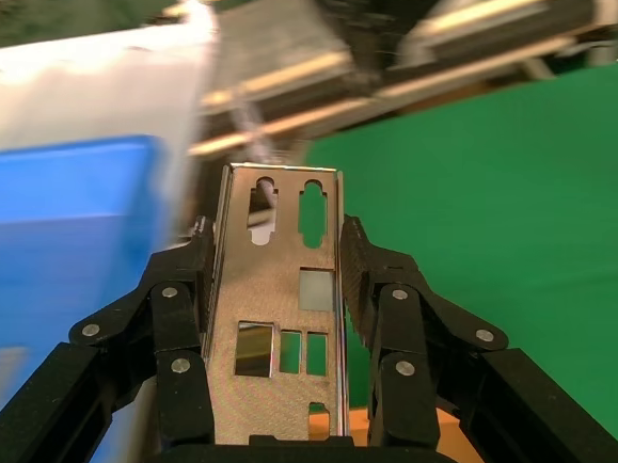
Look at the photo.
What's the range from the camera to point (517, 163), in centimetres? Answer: 68.2
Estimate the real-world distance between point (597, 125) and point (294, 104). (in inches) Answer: 21.6
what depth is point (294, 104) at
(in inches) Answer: 39.5
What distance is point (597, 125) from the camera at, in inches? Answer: 27.3
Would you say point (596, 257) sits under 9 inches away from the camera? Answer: no
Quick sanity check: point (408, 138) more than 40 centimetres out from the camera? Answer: yes
